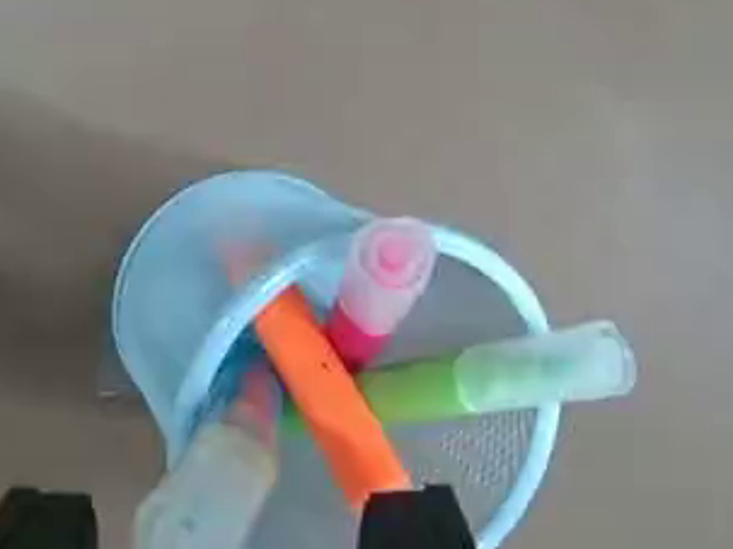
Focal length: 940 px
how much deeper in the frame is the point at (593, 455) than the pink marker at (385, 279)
18.7 centimeters
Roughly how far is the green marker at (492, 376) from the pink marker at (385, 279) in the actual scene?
4.1 centimeters
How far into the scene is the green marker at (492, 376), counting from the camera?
19.6 centimeters
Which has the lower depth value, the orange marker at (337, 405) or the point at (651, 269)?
the orange marker at (337, 405)
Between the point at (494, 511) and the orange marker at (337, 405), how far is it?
4.4 centimeters
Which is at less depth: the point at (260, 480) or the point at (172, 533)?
the point at (172, 533)
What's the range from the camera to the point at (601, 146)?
31.9 centimeters
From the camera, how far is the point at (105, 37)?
24.3 centimeters
